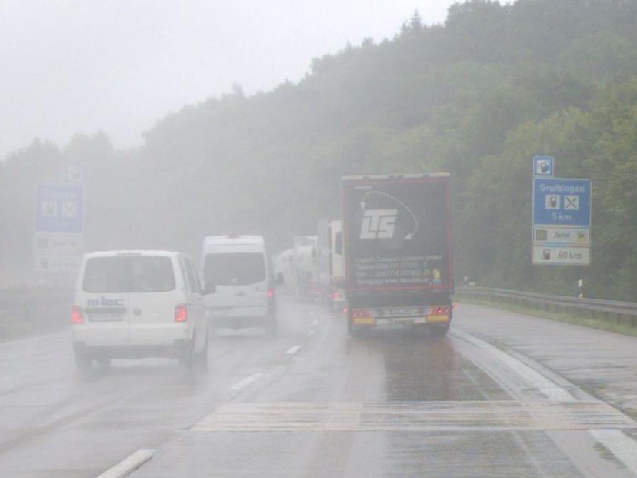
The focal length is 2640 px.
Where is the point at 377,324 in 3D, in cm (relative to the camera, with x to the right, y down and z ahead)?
(140, 201, 6236)

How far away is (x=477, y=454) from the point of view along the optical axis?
62203 millimetres

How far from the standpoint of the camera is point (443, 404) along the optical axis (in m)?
62.3

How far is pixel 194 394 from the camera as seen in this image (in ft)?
131

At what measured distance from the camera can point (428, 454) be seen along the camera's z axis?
204 ft

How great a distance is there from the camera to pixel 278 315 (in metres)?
66.3

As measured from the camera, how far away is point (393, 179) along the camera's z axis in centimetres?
6234

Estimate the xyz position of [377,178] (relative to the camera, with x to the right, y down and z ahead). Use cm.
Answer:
(138, -140, 6219)

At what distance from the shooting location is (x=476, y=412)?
62.2m

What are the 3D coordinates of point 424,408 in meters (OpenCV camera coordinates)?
(2.50, 3.97, 62.19)

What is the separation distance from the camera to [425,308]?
205 feet

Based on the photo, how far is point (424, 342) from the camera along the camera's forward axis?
62363mm

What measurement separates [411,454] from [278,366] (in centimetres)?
378
